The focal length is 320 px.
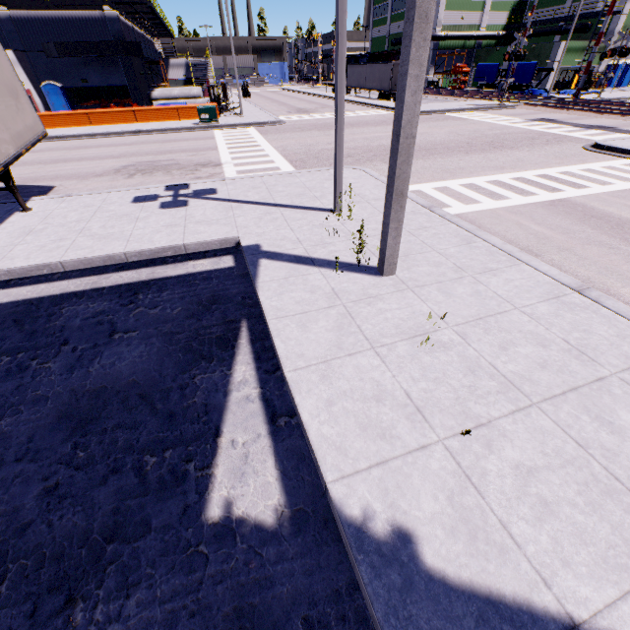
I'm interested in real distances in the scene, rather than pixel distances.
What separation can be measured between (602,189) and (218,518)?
1385cm

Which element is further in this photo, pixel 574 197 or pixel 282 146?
pixel 282 146

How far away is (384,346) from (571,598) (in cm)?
278

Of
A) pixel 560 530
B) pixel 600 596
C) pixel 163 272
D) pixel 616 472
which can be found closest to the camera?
pixel 600 596

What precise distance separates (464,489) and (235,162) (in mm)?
15352

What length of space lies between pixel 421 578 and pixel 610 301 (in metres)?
5.13

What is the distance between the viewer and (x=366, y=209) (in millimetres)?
8578

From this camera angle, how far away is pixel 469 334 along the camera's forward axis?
4.49 meters

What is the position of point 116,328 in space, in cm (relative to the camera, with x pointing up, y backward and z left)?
(-25, -583, 367)

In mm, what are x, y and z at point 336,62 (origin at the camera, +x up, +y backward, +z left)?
(5273, -6578, -442)

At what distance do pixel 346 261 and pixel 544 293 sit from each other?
3.42 metres

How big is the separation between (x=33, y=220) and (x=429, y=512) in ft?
36.9

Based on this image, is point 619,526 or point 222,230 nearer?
point 619,526

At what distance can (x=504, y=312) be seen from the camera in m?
4.86

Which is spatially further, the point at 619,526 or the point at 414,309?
the point at 414,309

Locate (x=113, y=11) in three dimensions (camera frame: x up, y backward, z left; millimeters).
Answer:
(25864, -26828, 17145)

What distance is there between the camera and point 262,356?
5281 mm

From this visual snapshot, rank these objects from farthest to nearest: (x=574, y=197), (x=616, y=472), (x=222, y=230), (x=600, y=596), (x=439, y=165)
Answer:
(x=439, y=165), (x=574, y=197), (x=222, y=230), (x=616, y=472), (x=600, y=596)

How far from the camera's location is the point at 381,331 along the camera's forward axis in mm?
4590

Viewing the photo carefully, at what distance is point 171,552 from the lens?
3.29 meters

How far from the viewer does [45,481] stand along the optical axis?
3.82m

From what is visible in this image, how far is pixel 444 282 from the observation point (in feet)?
18.3

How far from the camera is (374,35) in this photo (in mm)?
65375
